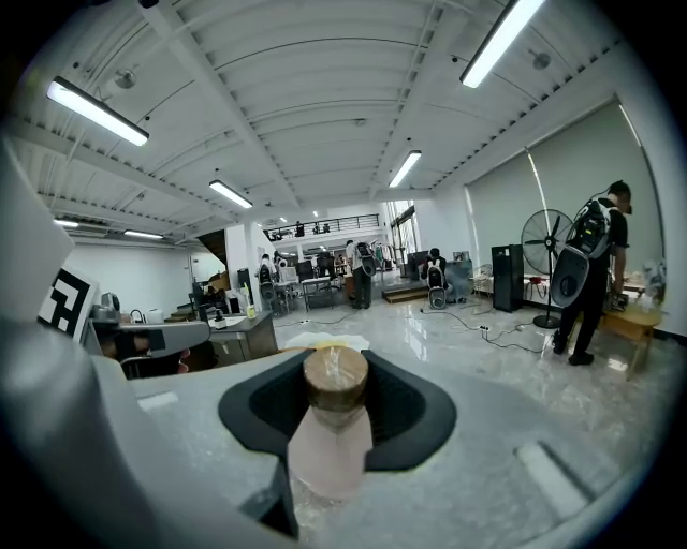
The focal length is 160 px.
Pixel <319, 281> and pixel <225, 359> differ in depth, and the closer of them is pixel <225, 359>.
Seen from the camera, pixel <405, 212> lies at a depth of 5.27 metres.
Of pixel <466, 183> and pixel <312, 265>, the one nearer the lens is pixel <466, 183>.
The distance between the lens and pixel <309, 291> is 4.36 metres.
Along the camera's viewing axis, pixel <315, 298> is 4.25 metres out.
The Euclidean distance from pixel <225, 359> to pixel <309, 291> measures 3.08 metres.
